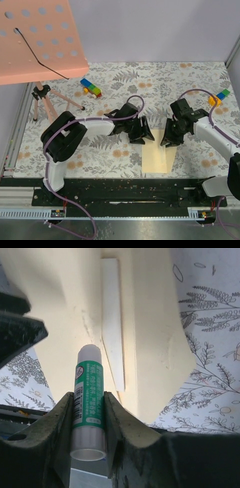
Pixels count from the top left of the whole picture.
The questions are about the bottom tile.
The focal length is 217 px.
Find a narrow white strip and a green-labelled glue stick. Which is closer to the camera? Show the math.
Narrow white strip: at (111, 323), depth ≈ 18.7 cm
Green-labelled glue stick: at (89, 388), depth ≈ 13.1 cm
Depths: 13.1 < 18.7
Closer: green-labelled glue stick
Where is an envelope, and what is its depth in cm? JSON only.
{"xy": [156, 348], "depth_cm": 18.9}
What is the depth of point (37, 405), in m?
0.314
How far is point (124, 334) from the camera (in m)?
0.190
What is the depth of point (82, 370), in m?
0.142
